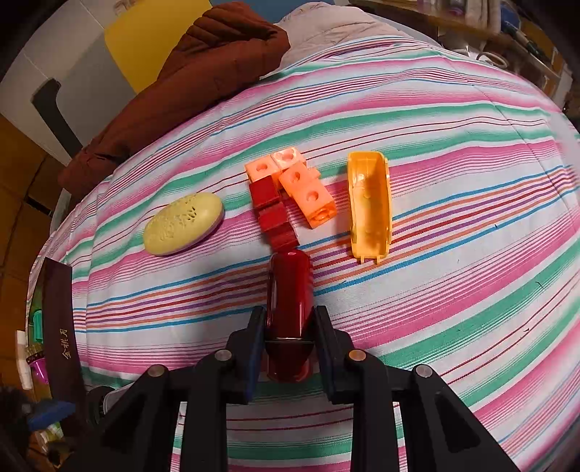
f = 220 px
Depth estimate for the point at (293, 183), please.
14 cm.
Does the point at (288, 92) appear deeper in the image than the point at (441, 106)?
Yes.
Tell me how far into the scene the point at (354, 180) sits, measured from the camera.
13 cm.
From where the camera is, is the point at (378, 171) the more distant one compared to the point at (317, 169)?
No.
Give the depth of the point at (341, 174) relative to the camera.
15 cm.
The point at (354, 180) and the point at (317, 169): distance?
4 cm.
